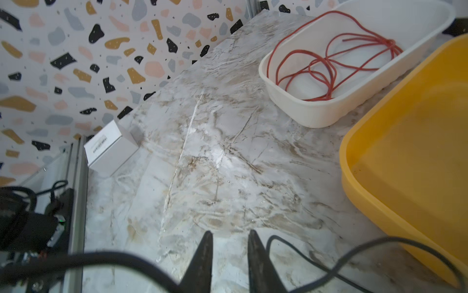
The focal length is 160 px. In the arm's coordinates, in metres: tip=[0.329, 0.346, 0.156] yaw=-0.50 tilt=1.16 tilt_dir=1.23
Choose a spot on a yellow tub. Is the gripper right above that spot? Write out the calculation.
Yellow tub: pixel (403, 150)
Spot straight below the gripper: (267, 262)
Error right in the image ≈ 0.184 m
Error up in the image ≈ 0.102 m
Image right, in the arm's axes = (cos(yaw), sin(yaw)) = (cos(-0.50), sin(-0.50)) = (0.878, -0.479)
Image up, in the arm's axes = (-sin(yaw), cos(yaw)) = (0.479, 0.878)
Move = error right × image right + error up × image up = 0.184 × (0.878, -0.479) + 0.102 × (0.479, 0.878) = (0.210, 0.001) m
Target = tip + move = (0.329, 0.346) + (0.210, 0.001) = (0.539, 0.347) m
Length of the move = √(0.210² + 0.001²) = 0.210 m
Lined up (within 0.02 m)? 0.210 ≥ 0.02, so no
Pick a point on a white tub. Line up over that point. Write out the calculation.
White tub: pixel (410, 21)
Spot straight below the gripper: (267, 262)
Error right in the image ≈ 0.273 m
Error up in the image ≈ 0.280 m
Image right, in the arm's axes = (cos(yaw), sin(yaw)) = (cos(-0.50), sin(-0.50)) = (0.878, -0.479)
Image up, in the arm's axes = (-sin(yaw), cos(yaw)) = (0.479, 0.878)
Move = error right × image right + error up × image up = 0.273 × (0.878, -0.479) + 0.280 × (0.479, 0.878) = (0.374, 0.115) m
Target = tip + move = (0.329, 0.346) + (0.374, 0.115) = (0.703, 0.461) m
Length of the move = √(0.374² + 0.115²) = 0.391 m
Lined up to begin with (within 0.02 m)? 0.391 ≥ 0.02, so no
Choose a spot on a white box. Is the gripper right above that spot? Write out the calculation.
White box: pixel (112, 145)
Spot straight below the gripper: (267, 262)
Error right in the image ≈ -0.299 m
Error up in the image ≈ 0.205 m
Image right, in the arm's axes = (cos(yaw), sin(yaw)) = (cos(-0.50), sin(-0.50)) = (0.878, -0.479)
Image up, in the arm's axes = (-sin(yaw), cos(yaw)) = (0.479, 0.878)
Move = error right × image right + error up × image up = -0.299 × (0.878, -0.479) + 0.205 × (0.479, 0.878) = (-0.164, 0.323) m
Target = tip + move = (0.329, 0.346) + (-0.164, 0.323) = (0.165, 0.669) m
Length of the move = √((-0.164)² + 0.323²) = 0.362 m
Lined up (within 0.02 m)? 0.362 ≥ 0.02, so no
